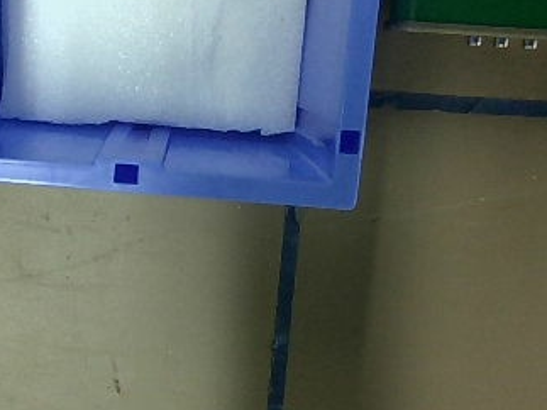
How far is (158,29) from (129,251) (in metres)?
0.14

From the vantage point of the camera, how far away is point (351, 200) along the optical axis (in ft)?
1.14

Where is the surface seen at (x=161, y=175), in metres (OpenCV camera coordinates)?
(-0.048, -0.013, 0.333)

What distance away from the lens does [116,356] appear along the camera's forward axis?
0.49m

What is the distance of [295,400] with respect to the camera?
0.51 metres

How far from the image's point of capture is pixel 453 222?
0.50 meters

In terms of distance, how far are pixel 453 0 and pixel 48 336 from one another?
0.31m

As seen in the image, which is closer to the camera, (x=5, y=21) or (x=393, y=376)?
(x=5, y=21)

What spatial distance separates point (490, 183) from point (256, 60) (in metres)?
0.17

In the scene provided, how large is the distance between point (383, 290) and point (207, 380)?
125mm

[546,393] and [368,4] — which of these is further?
[546,393]

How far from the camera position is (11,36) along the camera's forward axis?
41.5cm

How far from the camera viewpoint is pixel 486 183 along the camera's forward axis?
499 millimetres

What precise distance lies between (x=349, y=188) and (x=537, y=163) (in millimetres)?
200

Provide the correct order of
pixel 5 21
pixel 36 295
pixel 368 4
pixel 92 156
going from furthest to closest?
pixel 36 295
pixel 5 21
pixel 92 156
pixel 368 4

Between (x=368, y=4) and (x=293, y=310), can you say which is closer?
(x=368, y=4)

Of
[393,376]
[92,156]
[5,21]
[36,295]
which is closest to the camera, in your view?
[92,156]

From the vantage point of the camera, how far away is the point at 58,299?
480 mm

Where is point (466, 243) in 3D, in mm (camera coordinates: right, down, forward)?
(118, 23, 505)

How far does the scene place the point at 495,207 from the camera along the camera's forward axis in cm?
50.2

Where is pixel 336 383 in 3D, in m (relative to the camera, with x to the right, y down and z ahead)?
(0.039, 0.114, 0.513)

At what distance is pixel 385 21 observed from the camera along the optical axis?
1.502ft

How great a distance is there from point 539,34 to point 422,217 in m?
0.13
